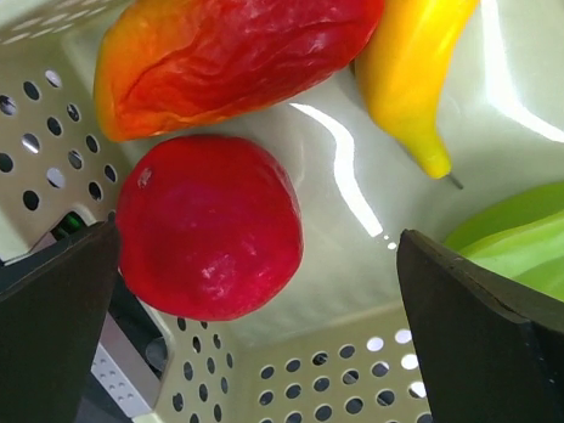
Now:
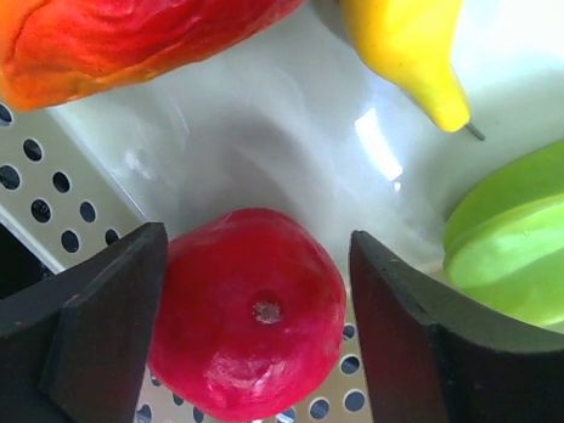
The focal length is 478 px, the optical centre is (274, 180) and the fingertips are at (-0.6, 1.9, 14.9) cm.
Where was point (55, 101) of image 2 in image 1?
[144, 134]
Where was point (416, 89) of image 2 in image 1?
[411, 143]
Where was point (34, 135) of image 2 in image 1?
[111, 163]
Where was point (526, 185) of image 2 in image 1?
[494, 224]
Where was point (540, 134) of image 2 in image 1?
[506, 187]
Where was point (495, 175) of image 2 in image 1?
[473, 217]
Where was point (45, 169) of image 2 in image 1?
[117, 190]
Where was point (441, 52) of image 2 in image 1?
[430, 116]
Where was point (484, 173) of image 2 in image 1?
[463, 216]
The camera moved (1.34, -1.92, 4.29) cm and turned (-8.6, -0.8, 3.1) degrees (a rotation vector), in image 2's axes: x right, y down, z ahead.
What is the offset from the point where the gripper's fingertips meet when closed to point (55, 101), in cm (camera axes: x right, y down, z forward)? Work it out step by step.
Match in image 1: (144, 134)
Lens distortion: small
Corrected for the turn = (144, 134) rotated by (8.6, 0.8, -3.1) degrees = (144, 67)
Shift in x = 144 - 55 = 89 px
Pixels from centre = 144 - 274 = -130 px
Depth = (focal length * move right - pixels from centre * move ahead) / shift = (478 * 1.34 - (-130) * 4.29) / 89 = (640.52 - (-557.7)) / 89 = 1198.22 / 89 = 13.5 cm
Right of the camera = (x - centre x) * depth / focal length = (55 - 274) * 13.5 / 478 = -6.2 cm
Down from the camera = (y - centre y) * depth / focal length = (101 - 180) * 13.5 / 478 = -2.2 cm
Offset = (right, down, depth) - fingertips = (-6.2, -2.2, 13.5) - (-0.6, 1.9, 14.9) = (-5.6, -4.1, -1.4) cm
Would the fingertips close on that exact spot? no
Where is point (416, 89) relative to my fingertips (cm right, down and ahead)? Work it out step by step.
Match in image 1: (411, 143)
Lens distortion: small
Corrected for the turn = (411, 143) rotated by (8.6, 0.8, -3.1) degrees = (417, 61)
Shift in y = 61 - 89 = -28 px
Pixels from centre = 61 - 180 = -119 px
Depth = (focal length * move down - pixels from centre * move ahead) / shift = (478 * (-1.92) - (-119) * 4.29) / (-28) = (-917.76 - (-510.51)) / (-28) = -407.25 / (-28) = 14.5 cm
Right of the camera = (x - centre x) * depth / focal length = (416 - 274) * 14.5 / 478 = 4.3 cm
Down from the camera = (y - centre y) * depth / focal length = (89 - 180) * 14.5 / 478 = -2.8 cm
Offset = (right, down, depth) - fingertips = (4.3, -2.8, 14.5) - (-0.6, 1.9, 14.9) = (4.9, -4.7, -0.4) cm
Would the fingertips close on that exact spot? no
